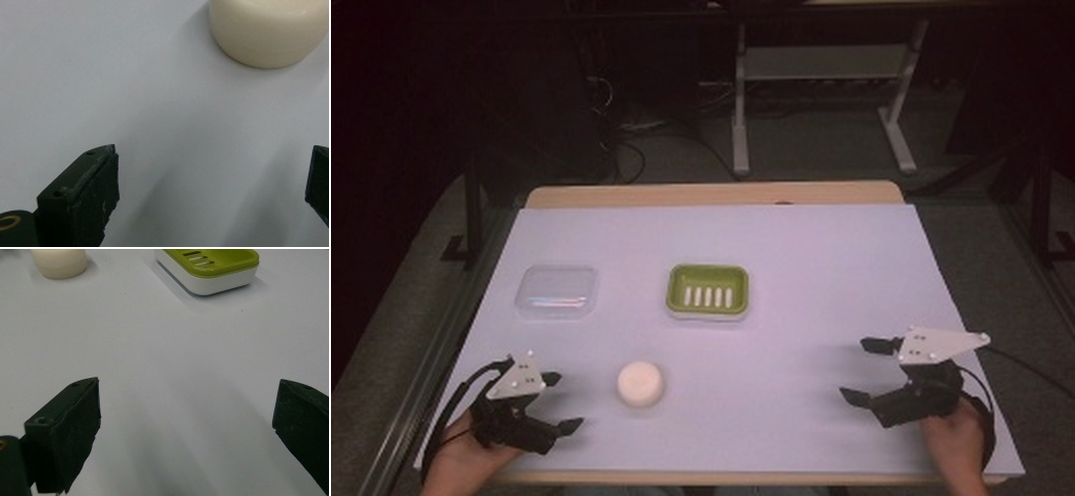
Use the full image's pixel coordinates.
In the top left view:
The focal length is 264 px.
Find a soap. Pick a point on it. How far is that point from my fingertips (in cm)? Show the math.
Where the fingertips would meet: at (212, 161), depth: about 11.4 cm
Soap: at (273, 25), depth: about 11.7 cm
Forward = object depth - fingertip depth = 11.7 - 11.4 = 0.3 cm
Right of the fingertips: about 2.8 cm
Down from the fingertips: about -6.0 cm
Distance = sqrt(forward^2 + right^2 + down^2) = sqrt(0.3^2 + 2.8^2 + (-6.0)^2) = 6.6 cm
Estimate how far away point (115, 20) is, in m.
0.168
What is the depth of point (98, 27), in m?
0.166
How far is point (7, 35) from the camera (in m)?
0.168
